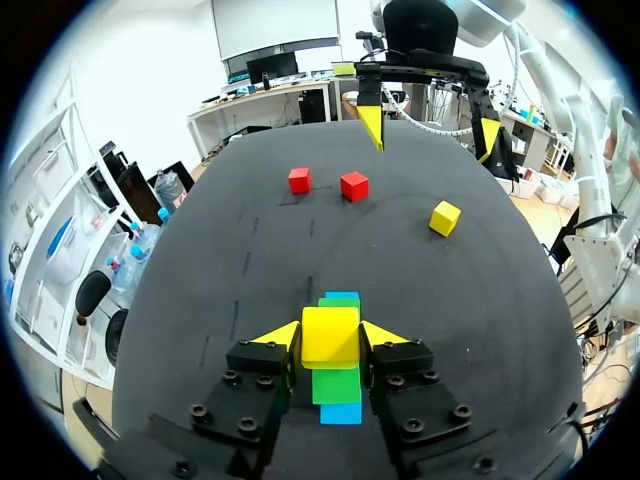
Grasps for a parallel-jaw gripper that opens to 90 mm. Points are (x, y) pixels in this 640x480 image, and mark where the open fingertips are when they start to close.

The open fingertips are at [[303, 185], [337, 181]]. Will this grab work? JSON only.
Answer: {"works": false, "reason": "finger_hits_object"}

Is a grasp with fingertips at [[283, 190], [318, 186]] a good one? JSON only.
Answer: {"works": true}

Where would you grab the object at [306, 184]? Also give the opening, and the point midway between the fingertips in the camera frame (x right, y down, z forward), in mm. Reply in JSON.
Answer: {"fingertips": [[286, 186], [317, 183]], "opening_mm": 53, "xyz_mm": [-46, -99, 338]}

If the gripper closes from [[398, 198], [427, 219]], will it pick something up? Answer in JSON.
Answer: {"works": false, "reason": "finger_hits_object"}

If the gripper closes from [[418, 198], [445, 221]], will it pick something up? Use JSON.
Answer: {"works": false, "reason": "finger_hits_object"}

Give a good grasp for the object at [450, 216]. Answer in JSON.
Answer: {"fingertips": [[428, 211], [458, 236]]}

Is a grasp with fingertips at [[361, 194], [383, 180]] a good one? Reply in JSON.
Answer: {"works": false, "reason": "finger_hits_object"}

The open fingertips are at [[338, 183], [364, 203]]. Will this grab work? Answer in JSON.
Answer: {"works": true}

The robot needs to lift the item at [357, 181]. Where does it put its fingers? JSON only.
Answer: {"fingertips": [[330, 184], [382, 195]]}

